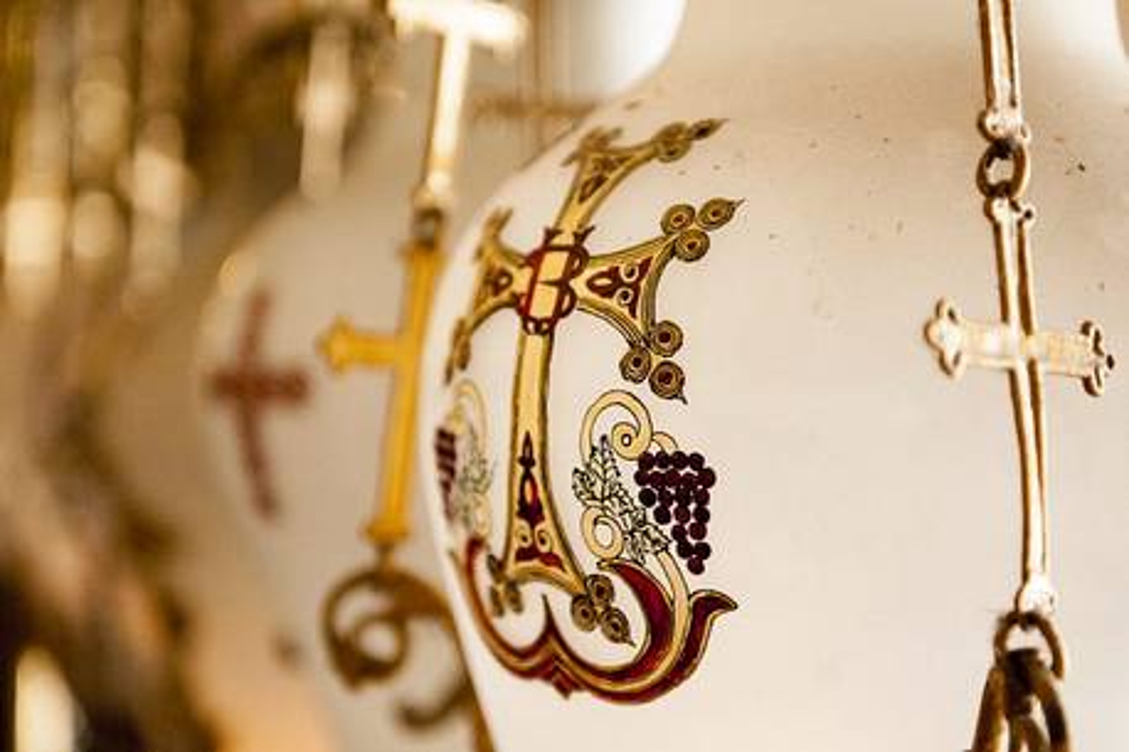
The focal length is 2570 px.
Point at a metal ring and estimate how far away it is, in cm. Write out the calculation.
Pixel: (1041, 629)
Opposite edges: (1002, 620), (1066, 657)
Size in the image = sqrt((1066 - 1002)^2 + (657 - 620)^2) = 74 px
True size: about 2.0 cm
Distance from the camera = focal length * true size / size in the image = 2570 * 2.0 / 74 = 69.5 cm
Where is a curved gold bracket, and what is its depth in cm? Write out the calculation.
Pixel: (393, 625)
Opposite edges: (348, 575), (449, 716)
Size in the image = sqrt((449 - 348)^2 + (716 - 575)^2) = 173 px
True size: about 7.0 cm
Distance from the camera = focal length * true size / size in the image = 2570 * 7.0 / 173 = 104.0 cm
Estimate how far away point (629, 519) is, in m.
0.783
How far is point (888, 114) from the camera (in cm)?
78.2
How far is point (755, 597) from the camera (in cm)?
75.6
